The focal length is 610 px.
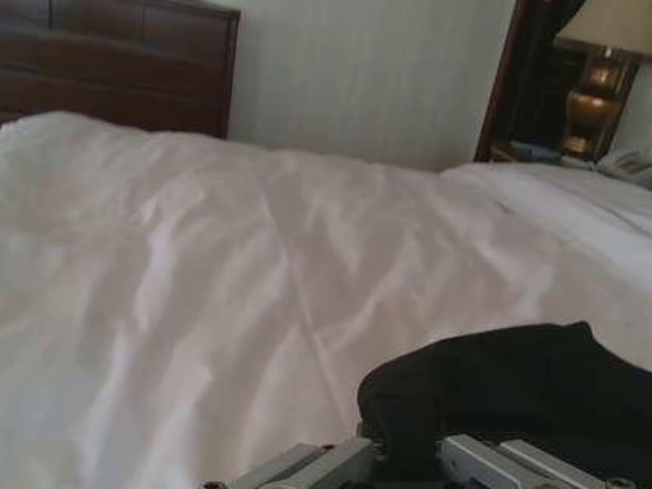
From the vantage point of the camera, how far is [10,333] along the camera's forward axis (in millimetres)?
574

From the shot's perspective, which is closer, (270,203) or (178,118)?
(270,203)

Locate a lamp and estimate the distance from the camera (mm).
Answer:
[617, 41], 2187 mm

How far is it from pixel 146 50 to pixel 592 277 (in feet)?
7.478

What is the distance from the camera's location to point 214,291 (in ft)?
2.387

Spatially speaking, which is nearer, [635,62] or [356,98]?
[635,62]

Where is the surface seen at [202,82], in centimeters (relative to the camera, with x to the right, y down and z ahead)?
(-54.6, -71.5, 281.0)

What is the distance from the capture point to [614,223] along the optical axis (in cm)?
116.9

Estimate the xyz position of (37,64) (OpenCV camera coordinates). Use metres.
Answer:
(-1.186, -0.741, 2.647)

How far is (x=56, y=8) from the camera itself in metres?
2.592

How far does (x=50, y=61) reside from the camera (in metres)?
2.652

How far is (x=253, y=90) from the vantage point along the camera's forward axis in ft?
10.960

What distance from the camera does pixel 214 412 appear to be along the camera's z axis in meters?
0.516

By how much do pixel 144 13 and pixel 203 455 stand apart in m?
2.557

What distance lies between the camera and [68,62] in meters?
2.669

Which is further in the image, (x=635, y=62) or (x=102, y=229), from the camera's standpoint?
(x=635, y=62)

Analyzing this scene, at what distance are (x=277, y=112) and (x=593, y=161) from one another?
1714 millimetres

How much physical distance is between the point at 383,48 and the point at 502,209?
2.316 m
